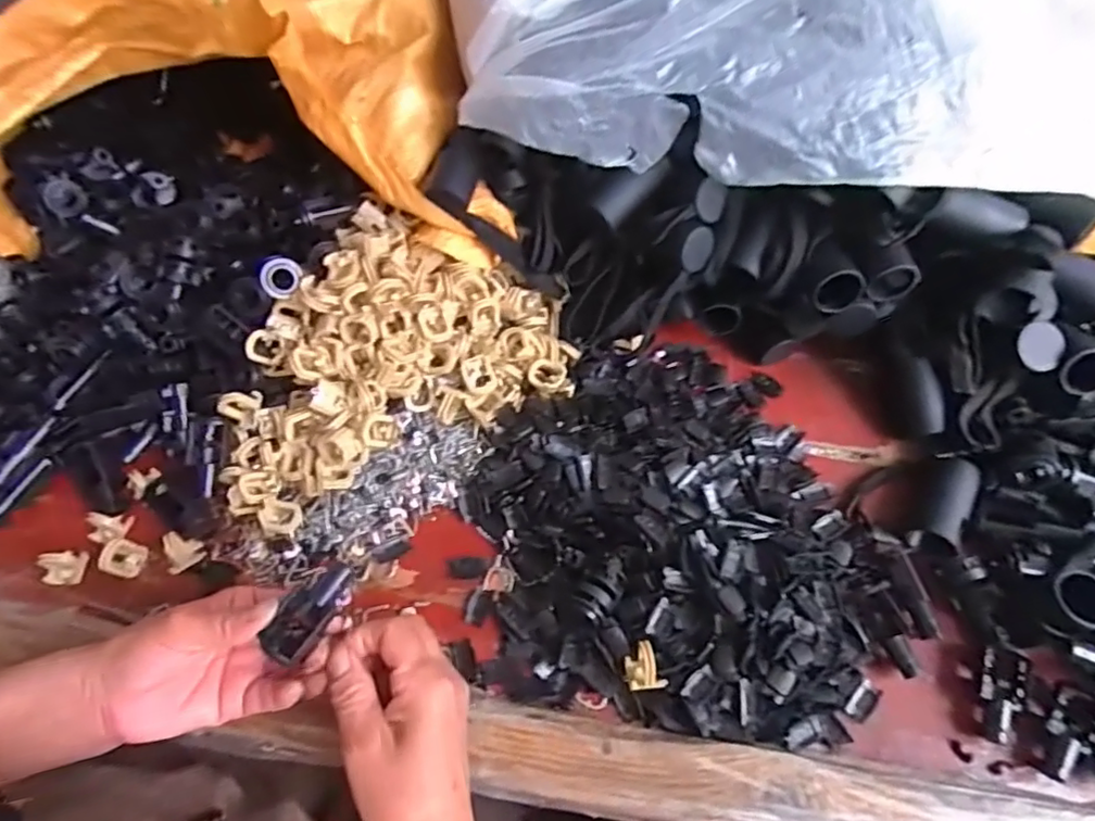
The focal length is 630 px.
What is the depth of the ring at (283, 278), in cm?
43.2
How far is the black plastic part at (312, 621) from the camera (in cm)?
32.4
